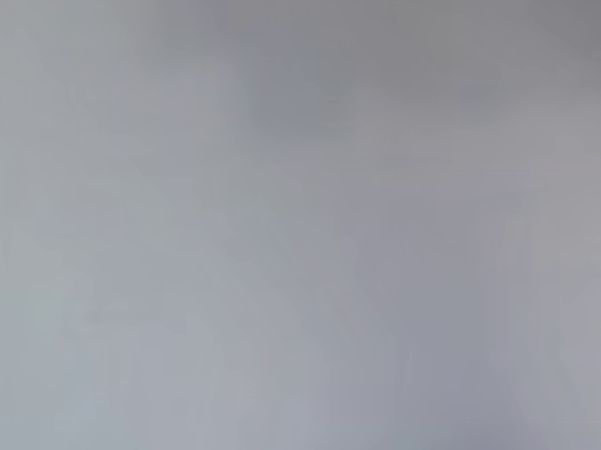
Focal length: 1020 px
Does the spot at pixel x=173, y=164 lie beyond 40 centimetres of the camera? no
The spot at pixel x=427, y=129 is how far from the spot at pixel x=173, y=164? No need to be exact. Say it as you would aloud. seven centimetres
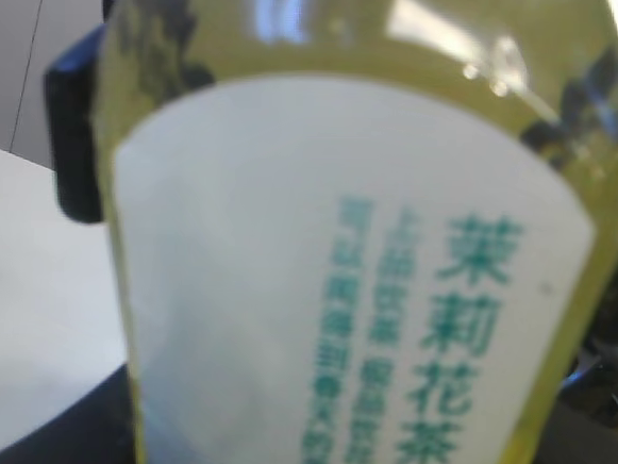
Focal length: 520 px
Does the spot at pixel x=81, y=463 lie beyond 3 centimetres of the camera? yes
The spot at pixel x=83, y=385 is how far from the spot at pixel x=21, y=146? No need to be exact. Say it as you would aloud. ninety-eight centimetres
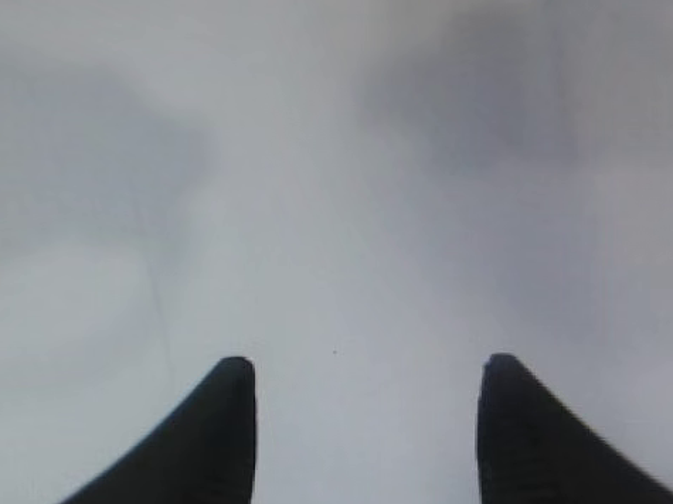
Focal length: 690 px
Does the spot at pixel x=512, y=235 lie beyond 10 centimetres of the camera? yes
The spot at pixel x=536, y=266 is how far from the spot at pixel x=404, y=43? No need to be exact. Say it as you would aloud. ten centimetres
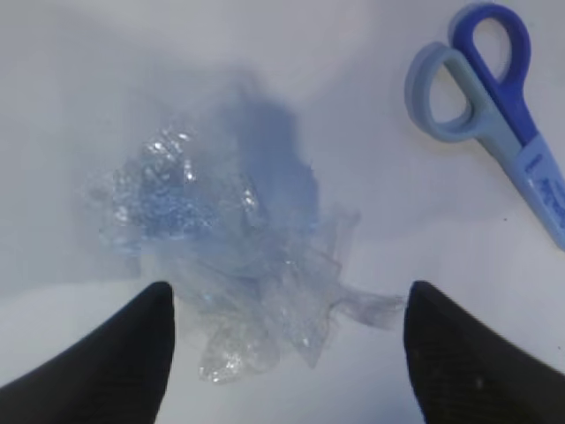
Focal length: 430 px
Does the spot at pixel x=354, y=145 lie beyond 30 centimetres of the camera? no
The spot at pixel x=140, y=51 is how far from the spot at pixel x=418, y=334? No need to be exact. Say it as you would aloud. eleven centimetres
